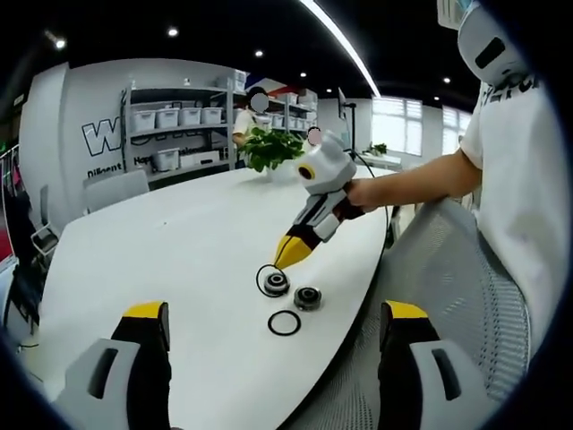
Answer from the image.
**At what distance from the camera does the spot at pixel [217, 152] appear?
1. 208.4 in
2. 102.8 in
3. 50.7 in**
2

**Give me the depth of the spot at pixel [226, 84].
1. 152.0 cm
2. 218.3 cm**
2

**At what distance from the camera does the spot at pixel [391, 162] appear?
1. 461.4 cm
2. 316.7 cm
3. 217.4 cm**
2

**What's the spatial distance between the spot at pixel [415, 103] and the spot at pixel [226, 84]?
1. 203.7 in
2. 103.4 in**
1

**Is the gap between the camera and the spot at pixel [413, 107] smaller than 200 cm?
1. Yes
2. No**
2

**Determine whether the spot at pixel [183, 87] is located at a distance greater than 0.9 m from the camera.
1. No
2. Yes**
2

